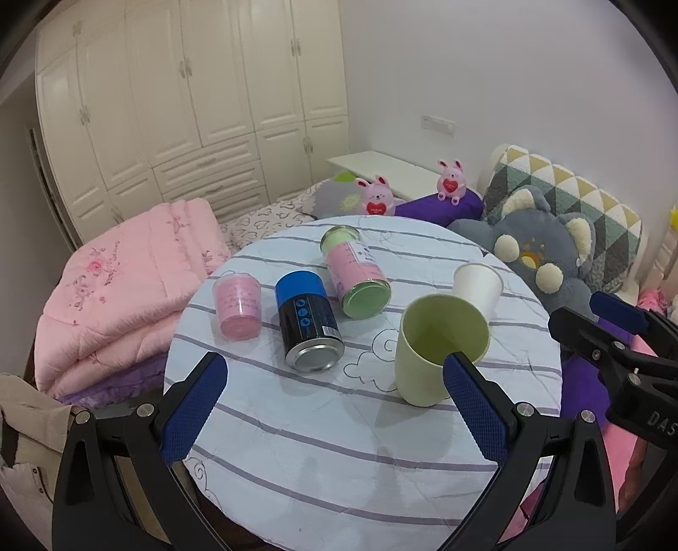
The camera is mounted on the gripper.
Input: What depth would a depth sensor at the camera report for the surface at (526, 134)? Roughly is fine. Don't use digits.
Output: seventy-seven centimetres
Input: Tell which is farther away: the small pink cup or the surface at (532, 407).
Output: the small pink cup
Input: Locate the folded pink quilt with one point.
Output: (119, 288)
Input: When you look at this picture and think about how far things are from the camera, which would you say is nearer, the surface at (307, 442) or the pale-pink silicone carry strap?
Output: no pale-pink silicone carry strap in view
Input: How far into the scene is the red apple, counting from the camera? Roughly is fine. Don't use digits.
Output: red apple not found
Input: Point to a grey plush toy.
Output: (547, 254)
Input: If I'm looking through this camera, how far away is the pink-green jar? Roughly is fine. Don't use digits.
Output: thirty-two centimetres
